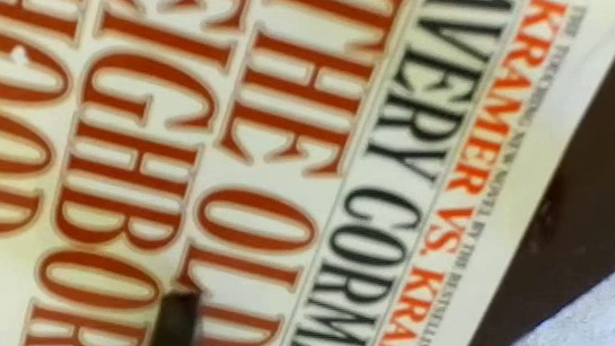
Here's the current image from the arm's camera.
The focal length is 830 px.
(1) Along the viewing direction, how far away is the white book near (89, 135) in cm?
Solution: roughly 13.8cm
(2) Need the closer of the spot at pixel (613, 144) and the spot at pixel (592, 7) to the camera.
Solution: the spot at pixel (592, 7)
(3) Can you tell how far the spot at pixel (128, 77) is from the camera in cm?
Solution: roughly 13.5cm
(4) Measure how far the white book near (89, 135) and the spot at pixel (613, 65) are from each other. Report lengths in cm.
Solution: roughly 10.3cm
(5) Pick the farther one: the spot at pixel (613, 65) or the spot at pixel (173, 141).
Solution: the spot at pixel (613, 65)
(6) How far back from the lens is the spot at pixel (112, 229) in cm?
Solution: roughly 14.4cm
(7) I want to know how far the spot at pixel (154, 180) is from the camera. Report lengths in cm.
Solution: roughly 14.2cm
